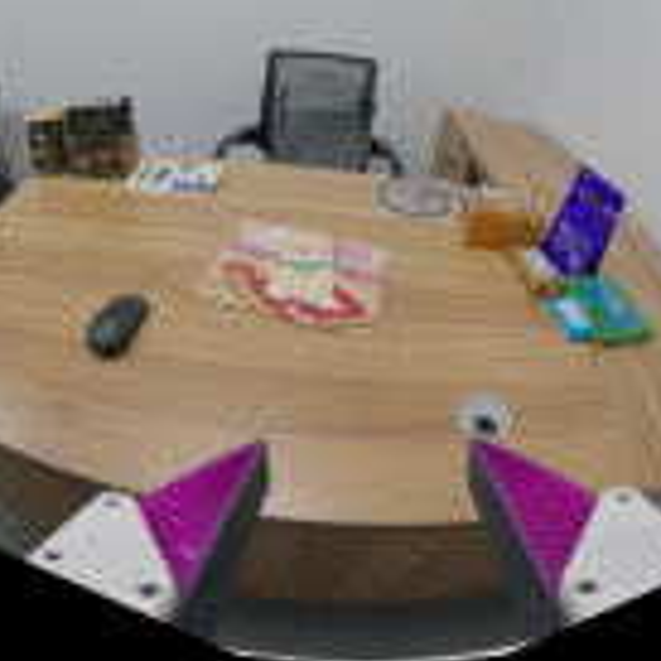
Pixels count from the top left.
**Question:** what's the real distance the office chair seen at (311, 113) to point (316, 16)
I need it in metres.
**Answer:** Looks like 0.621 metres.

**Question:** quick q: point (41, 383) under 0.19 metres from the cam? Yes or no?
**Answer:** no

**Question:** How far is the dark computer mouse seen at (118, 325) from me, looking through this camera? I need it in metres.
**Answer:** Close to 0.474 metres.

